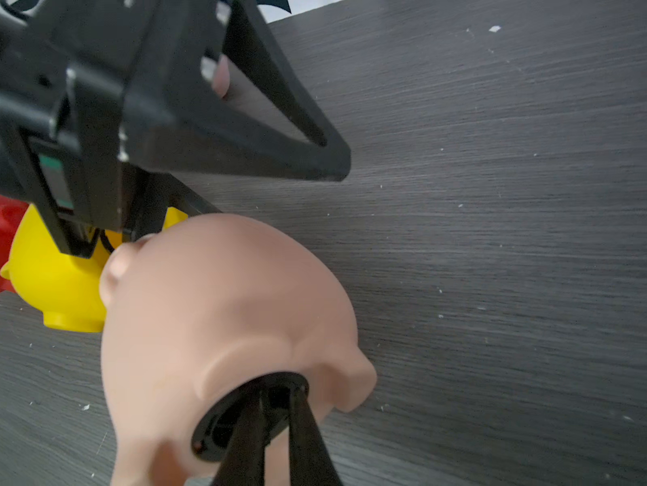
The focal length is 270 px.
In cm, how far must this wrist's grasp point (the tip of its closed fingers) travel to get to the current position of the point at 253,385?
2.0

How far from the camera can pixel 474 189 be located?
0.655 feet

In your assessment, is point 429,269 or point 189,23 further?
point 429,269

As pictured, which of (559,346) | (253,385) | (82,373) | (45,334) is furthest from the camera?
(45,334)

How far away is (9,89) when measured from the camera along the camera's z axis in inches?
1.91

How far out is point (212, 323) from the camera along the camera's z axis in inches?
2.96

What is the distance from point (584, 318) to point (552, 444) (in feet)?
0.20

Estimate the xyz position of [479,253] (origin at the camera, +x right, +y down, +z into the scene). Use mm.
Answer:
(94, 6, 182)

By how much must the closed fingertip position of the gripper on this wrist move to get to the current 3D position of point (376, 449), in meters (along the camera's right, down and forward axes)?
(0.041, 0.053, 0.059)

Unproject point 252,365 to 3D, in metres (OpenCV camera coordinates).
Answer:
(-0.021, 0.033, 0.077)

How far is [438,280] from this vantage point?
0.18 meters

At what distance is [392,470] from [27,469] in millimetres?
287

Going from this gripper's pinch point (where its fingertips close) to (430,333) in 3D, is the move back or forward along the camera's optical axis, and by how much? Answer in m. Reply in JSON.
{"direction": "forward", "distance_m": 0.076}

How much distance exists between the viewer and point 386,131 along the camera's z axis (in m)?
0.24

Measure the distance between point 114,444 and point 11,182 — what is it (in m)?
0.20

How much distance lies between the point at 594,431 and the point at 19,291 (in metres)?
0.32

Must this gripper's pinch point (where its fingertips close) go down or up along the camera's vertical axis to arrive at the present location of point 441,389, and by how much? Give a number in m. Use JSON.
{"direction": "down", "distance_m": 0.023}

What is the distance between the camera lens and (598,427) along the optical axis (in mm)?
141

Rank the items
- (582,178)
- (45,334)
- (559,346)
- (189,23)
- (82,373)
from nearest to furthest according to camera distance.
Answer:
1. (189,23)
2. (559,346)
3. (582,178)
4. (82,373)
5. (45,334)

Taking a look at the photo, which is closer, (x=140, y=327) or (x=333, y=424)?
(x=140, y=327)

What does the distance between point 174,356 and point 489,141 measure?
23.2 centimetres

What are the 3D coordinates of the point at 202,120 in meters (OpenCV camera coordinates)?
(-0.028, -0.026, 0.059)

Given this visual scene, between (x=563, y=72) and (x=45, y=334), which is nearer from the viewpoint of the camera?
(x=563, y=72)

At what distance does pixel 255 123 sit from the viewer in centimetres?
6.9

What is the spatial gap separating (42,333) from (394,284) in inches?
13.60

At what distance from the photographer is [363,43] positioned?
0.964 ft

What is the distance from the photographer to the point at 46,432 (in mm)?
198
